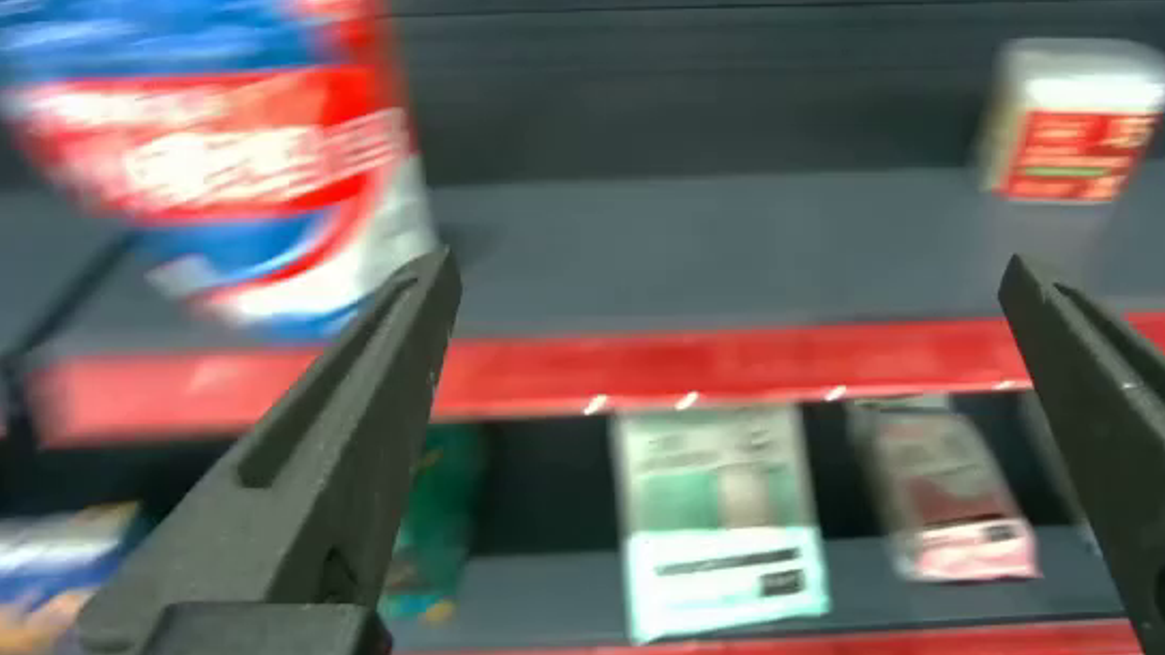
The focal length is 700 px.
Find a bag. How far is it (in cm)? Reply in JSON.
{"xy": [213, 125], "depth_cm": 30.1}
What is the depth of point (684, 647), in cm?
62.9
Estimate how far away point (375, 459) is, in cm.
9.3
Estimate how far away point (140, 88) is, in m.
0.29
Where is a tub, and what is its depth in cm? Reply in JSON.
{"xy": [1069, 114], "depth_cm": 38.6}
